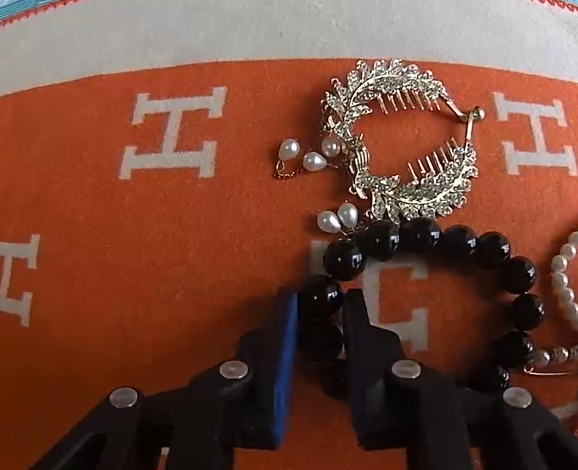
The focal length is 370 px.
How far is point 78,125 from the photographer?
159 millimetres

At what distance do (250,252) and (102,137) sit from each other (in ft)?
0.307

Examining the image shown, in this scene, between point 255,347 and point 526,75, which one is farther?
point 526,75

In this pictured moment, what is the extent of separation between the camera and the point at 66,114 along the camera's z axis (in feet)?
0.529

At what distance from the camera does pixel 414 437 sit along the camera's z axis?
59 mm

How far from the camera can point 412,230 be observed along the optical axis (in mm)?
134

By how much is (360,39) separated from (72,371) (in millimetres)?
208

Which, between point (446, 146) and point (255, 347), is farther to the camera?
point (446, 146)

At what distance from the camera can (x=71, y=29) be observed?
176 millimetres

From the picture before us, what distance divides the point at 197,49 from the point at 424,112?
0.116 m

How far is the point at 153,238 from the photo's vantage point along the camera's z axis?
0.474ft

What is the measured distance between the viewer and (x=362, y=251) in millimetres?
134

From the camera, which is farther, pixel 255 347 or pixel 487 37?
pixel 487 37

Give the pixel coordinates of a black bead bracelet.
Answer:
[456,242]

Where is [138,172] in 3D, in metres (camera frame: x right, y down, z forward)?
(-0.067, -0.026, 0.151)

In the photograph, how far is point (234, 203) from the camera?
0.146 metres

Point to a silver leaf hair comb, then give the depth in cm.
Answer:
[403,147], 14.6 cm

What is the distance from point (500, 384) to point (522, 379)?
0.057ft

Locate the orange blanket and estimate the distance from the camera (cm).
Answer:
(93,277), 14.3 cm

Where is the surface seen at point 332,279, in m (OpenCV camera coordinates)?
(0.015, 0.016, 0.131)
